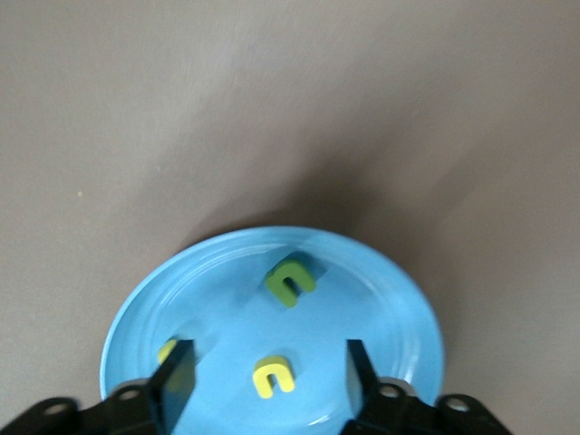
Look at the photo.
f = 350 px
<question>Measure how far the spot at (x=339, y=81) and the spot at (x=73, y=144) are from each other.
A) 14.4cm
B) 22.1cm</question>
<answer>A</answer>
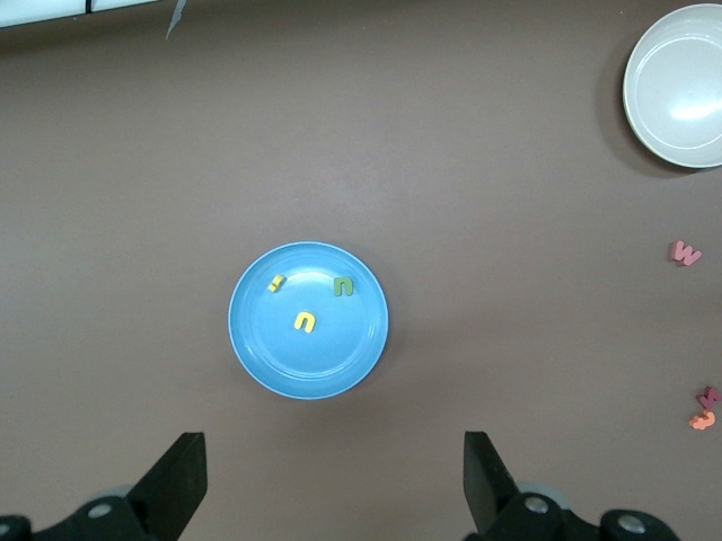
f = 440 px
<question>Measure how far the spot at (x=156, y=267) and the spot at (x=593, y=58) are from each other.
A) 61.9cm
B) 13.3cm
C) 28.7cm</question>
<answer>A</answer>
